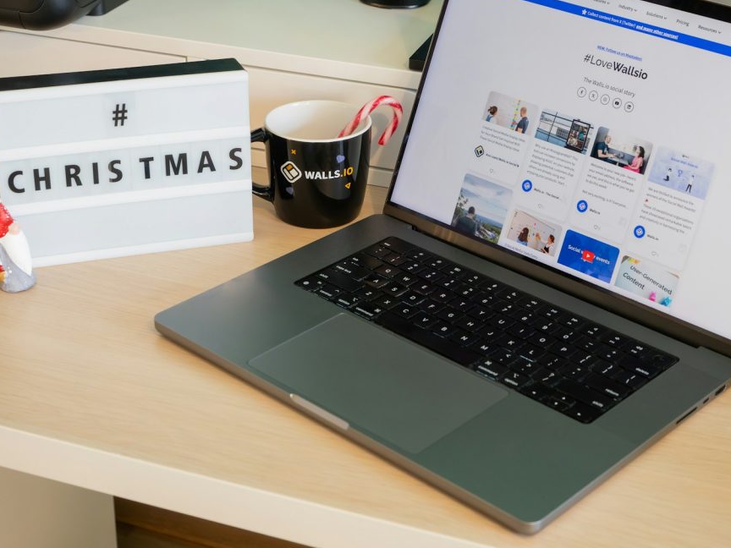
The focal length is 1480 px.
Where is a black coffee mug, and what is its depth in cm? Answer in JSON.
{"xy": [315, 162], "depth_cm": 115.1}
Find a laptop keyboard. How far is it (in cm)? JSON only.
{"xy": [491, 328], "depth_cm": 104.8}
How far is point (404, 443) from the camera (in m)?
0.940
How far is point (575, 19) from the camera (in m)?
1.100
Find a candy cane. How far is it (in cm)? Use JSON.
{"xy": [368, 112], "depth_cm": 118.2}
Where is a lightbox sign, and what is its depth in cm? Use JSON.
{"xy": [124, 157], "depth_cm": 111.9}
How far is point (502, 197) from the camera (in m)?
1.133
